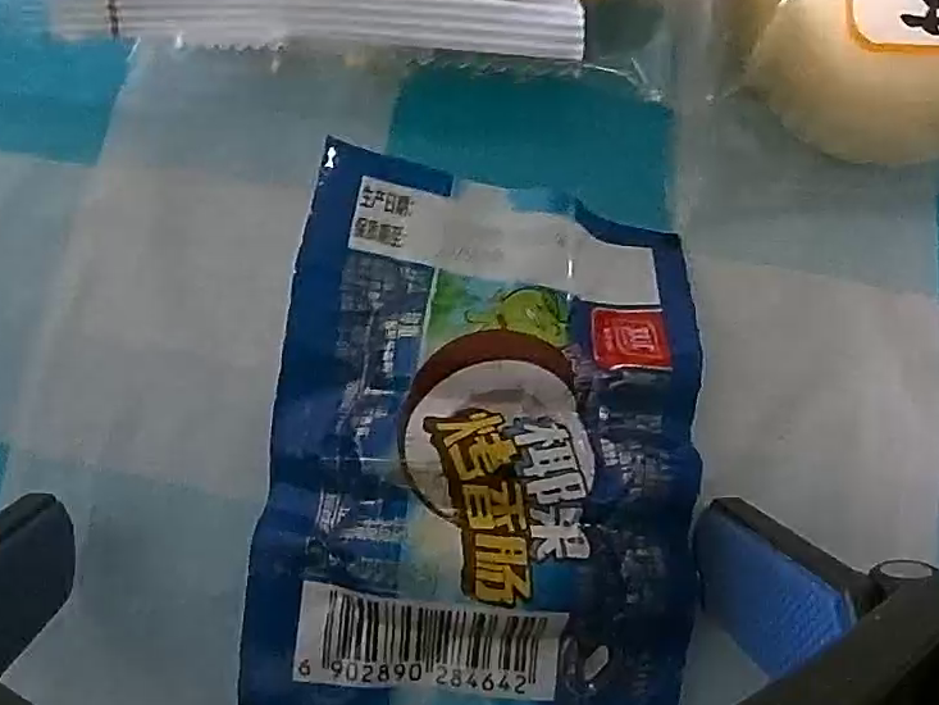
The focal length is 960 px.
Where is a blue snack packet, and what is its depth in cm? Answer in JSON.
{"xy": [472, 535], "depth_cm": 13.9}
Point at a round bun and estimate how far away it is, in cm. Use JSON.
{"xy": [856, 100], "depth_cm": 14.8}
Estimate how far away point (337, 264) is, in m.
0.15
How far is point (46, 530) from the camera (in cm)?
12.7
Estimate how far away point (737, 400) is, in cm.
15.6
